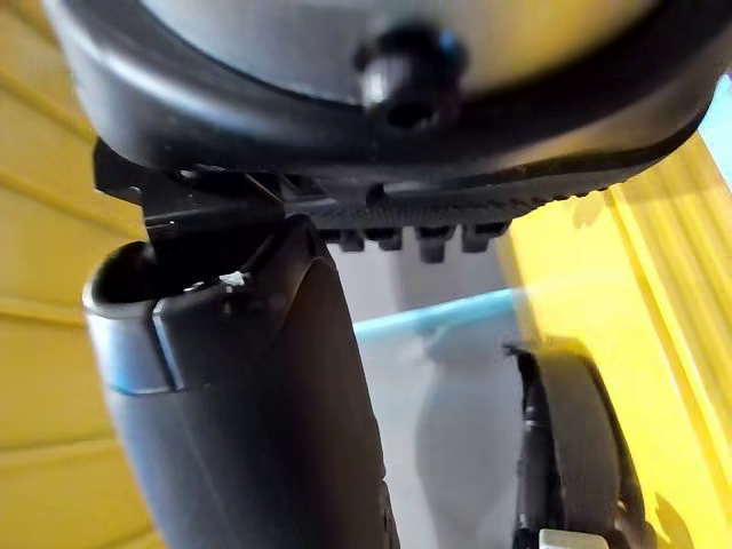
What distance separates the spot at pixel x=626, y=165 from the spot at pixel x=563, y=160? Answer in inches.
Approx. 0.6 in
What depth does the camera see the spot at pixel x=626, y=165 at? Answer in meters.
Approx. 0.067 m
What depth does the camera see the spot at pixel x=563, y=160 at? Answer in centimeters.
Approx. 6.4 cm
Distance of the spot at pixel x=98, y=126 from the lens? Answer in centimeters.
Approx. 6.0 cm
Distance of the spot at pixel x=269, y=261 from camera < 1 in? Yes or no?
No
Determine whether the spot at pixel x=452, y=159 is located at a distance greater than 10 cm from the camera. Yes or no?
No
